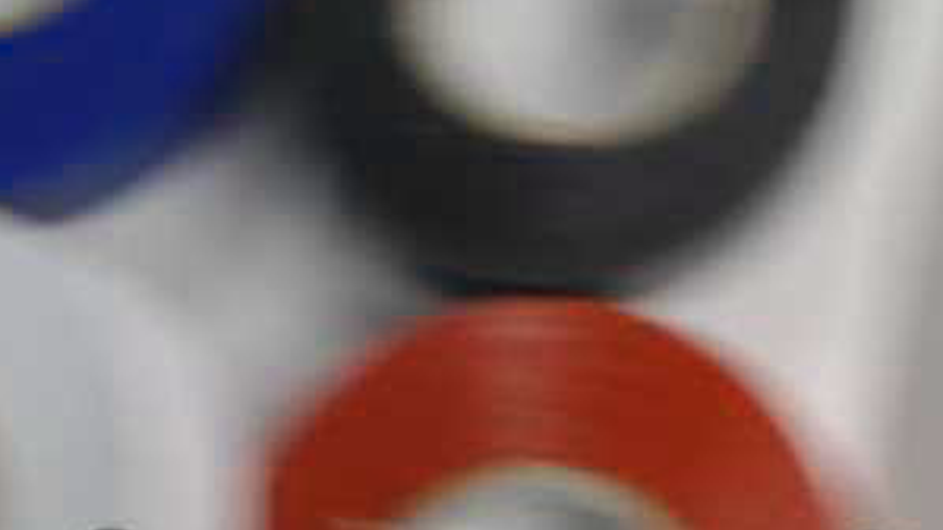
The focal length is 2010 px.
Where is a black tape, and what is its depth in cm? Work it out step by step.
Location: (506, 209)
Opposite edges: (304, 26), (843, 26)
Size in the image = 843 - 304 = 539 px
Physical size ≈ 6.1 cm
Distance = focal length · physical size / size in the image = 2010 · 6.1 / 539 = 22.7 cm
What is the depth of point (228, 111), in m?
0.249
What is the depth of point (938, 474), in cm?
23.6
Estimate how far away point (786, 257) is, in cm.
24.1
